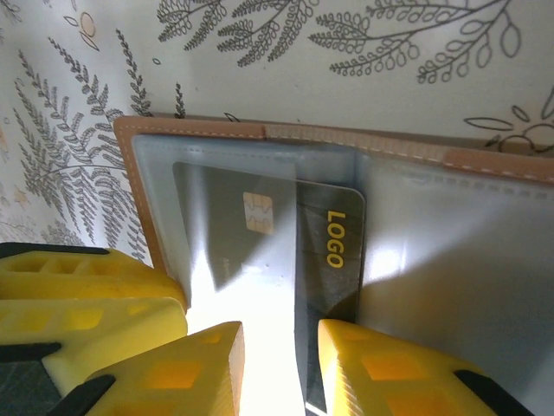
Q1. the depth at the dark credit card at (333, 238)?
A1. 8.2 cm

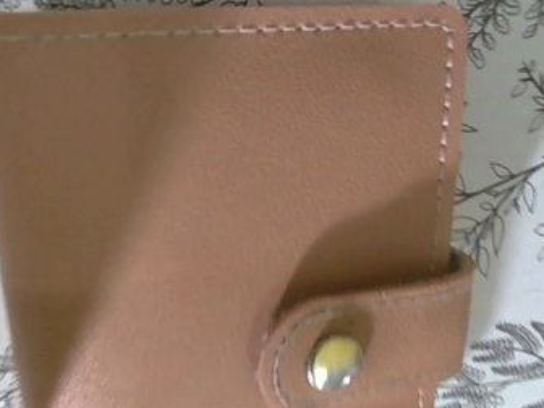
Q2. the depth at the card holder at (222, 308)?
A2. 9.4 cm

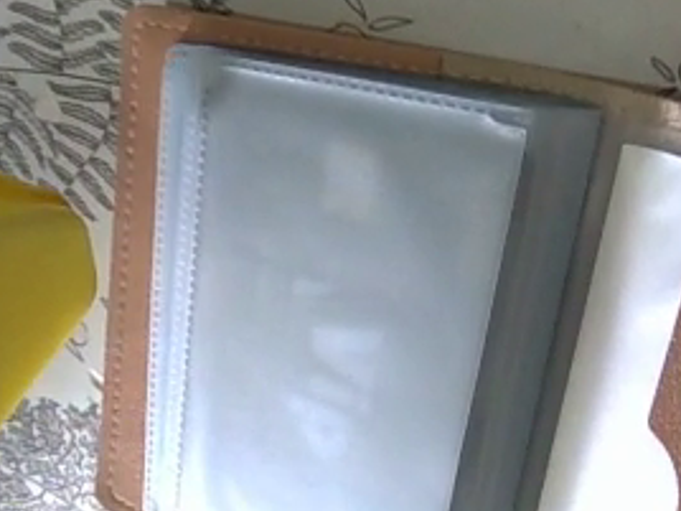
Q3. the depth at the spot at pixel (412, 108)?
A3. 14.2 cm

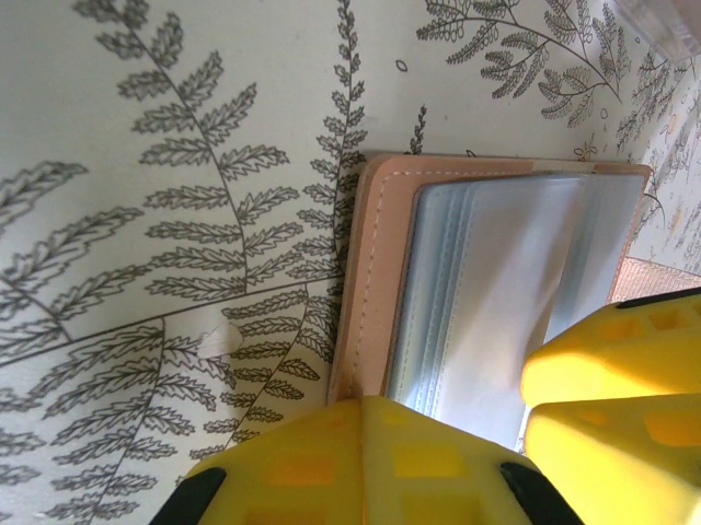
Q4. the depth at the card holder at (438, 286)?
A4. 9.1 cm

